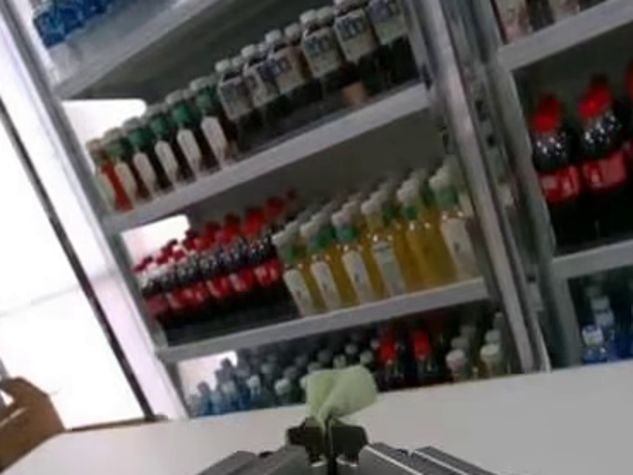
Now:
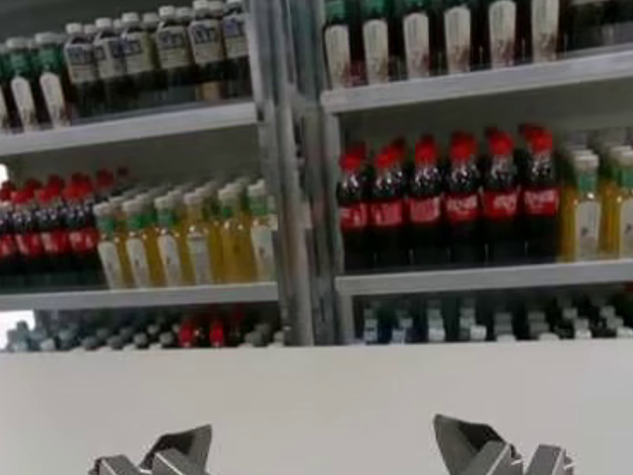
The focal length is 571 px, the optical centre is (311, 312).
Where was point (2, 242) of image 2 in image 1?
[195, 290]
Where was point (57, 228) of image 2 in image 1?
[242, 267]
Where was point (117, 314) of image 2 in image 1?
[312, 339]
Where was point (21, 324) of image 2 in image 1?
[225, 363]
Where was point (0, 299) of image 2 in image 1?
[204, 344]
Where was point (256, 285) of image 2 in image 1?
[457, 285]
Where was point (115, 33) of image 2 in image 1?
[262, 57]
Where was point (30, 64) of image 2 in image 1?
[189, 114]
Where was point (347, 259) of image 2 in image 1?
[559, 236]
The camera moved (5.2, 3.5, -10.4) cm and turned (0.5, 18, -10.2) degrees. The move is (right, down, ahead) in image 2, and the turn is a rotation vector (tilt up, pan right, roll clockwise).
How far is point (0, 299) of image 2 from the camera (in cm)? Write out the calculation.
Same point in image 1: (204, 344)
Lens distortion: small
Without the rotation = (204, 344) rotated by (-0.5, -18, 10.2) degrees = (-5, 314)
Parallax in y = 314 - 299 = 15 px
Pixels from centre = 314 - 312 = 2 px
Depth = (focal length * move down - pixels from centre * move ahead) / parallax = (571 * 3.5 - 2 * (-10.4)) / 15 = (1998.5 - (-20.8)) / 15 = 2019.3 / 15 = 134.6 cm
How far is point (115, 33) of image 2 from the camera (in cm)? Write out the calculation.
Same point in image 1: (262, 57)
Lens distortion: small
Without the rotation = (262, 57) rotated by (-0.5, -18, 10.2) degrees = (122, 25)
Parallax in y = 25 - 33 = -8 px, too small to triangulate
Depth: about 116.0 cm
